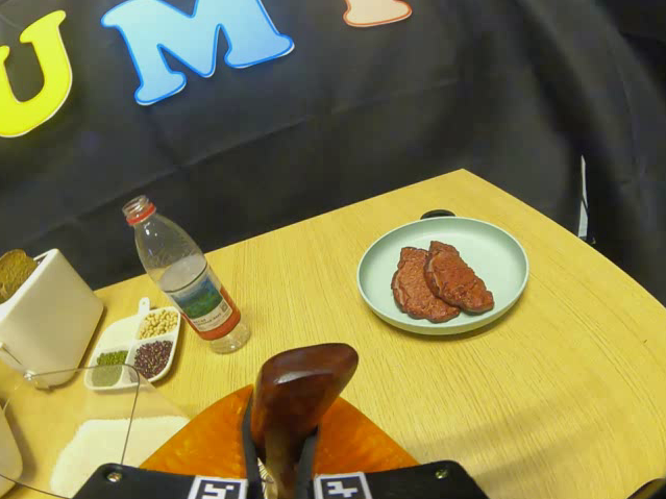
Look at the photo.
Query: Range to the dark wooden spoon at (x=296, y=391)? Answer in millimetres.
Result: It's roughly 83 mm from the lens.
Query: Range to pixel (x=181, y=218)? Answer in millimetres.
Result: It's roughly 641 mm from the lens.
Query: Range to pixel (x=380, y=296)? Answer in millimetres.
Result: It's roughly 368 mm from the lens.
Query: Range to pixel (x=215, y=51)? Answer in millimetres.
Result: It's roughly 506 mm from the lens.
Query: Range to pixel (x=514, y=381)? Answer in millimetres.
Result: It's roughly 238 mm from the lens.
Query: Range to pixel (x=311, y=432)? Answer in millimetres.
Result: It's roughly 97 mm from the lens.
